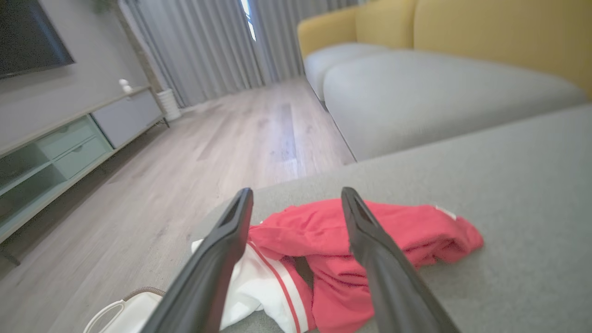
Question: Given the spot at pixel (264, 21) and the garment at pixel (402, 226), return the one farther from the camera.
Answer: spot at pixel (264, 21)

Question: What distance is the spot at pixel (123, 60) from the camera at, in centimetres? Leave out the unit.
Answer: 255.6

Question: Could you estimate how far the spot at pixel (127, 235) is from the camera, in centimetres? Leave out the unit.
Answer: 106.4

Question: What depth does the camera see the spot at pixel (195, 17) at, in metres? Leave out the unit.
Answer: 2.971

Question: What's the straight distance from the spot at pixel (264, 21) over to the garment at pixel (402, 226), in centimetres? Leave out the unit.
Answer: 363.0

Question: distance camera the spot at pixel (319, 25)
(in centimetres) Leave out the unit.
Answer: 240.0

